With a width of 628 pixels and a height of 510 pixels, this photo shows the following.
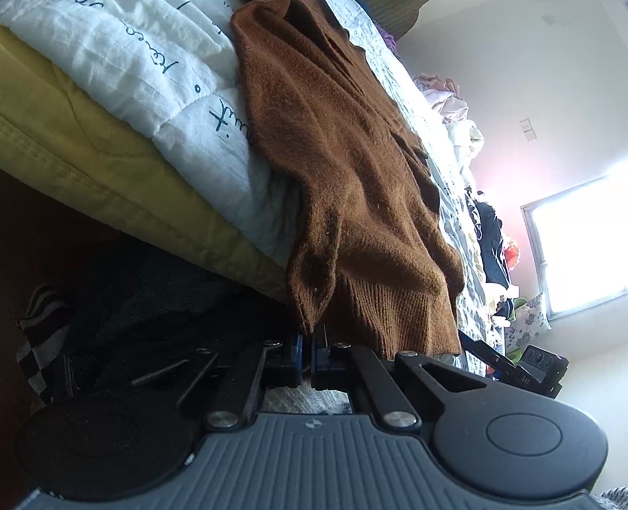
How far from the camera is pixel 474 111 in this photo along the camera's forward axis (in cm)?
199.9

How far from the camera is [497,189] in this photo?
2131mm

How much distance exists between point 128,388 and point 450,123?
4.566ft

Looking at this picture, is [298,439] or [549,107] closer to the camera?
[298,439]

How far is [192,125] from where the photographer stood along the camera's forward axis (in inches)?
4.66

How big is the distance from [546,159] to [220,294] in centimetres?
268.1

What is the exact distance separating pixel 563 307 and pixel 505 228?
1.044 metres

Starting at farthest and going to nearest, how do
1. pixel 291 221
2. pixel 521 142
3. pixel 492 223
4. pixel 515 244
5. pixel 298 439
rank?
pixel 521 142 → pixel 515 244 → pixel 492 223 → pixel 291 221 → pixel 298 439

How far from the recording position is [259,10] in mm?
174

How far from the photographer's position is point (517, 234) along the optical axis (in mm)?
2158

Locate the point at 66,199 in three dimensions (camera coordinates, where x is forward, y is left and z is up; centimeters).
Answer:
(10.8, 12.0, 2.8)

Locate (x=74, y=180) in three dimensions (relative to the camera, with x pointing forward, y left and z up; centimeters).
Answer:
(10.3, 10.9, 3.5)

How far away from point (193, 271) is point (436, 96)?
127.6cm

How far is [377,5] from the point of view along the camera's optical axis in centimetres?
143.4

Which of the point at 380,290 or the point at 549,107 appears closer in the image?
the point at 380,290

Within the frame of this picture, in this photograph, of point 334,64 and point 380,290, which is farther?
point 334,64

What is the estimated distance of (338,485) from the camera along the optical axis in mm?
42

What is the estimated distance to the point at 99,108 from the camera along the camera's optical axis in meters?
0.091

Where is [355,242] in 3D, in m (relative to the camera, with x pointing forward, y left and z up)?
(0.170, -0.023, 0.007)

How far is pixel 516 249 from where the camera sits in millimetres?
1553

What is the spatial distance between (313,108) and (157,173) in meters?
0.127

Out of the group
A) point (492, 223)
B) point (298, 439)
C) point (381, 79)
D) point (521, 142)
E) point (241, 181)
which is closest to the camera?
point (298, 439)

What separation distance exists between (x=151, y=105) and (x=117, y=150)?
0.96 inches
